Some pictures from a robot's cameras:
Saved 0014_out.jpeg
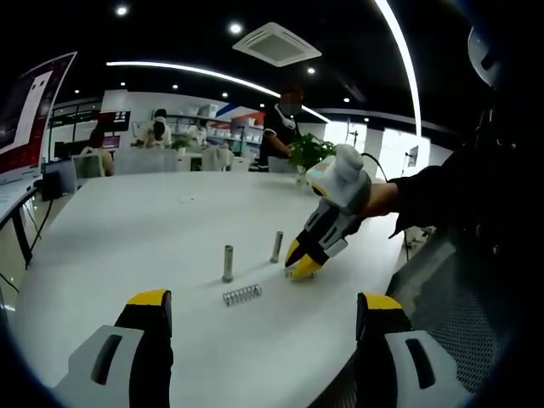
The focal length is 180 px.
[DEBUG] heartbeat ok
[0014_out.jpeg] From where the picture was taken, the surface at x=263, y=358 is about 0.138 m away.
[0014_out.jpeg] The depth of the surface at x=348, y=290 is 0.258 m.
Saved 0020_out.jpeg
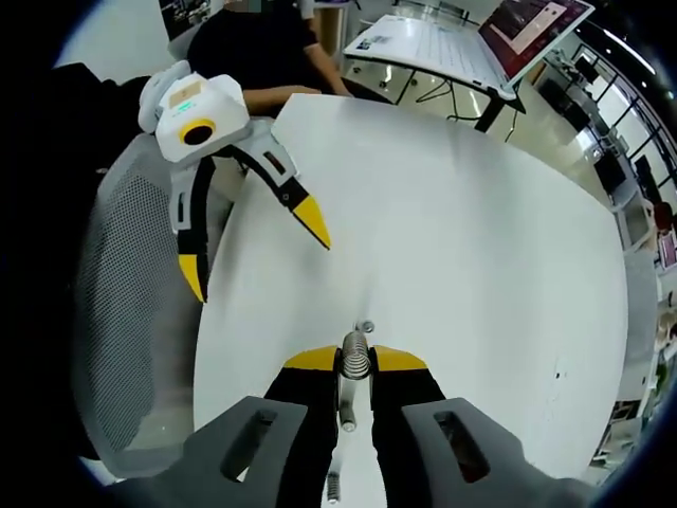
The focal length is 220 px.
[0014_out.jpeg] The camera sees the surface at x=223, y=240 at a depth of 0.363 m.
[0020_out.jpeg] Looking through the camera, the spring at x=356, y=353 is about 0.109 m away.
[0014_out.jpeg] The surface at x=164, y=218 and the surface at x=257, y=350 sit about 0.389 m from each other.
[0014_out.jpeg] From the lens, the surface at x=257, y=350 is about 0.146 m away.
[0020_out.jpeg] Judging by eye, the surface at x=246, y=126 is 0.144 m from the camera.
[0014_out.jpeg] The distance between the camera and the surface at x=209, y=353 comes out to 0.132 m.
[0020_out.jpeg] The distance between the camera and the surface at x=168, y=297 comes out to 0.222 m.
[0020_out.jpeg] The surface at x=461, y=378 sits 0.225 m from the camera.
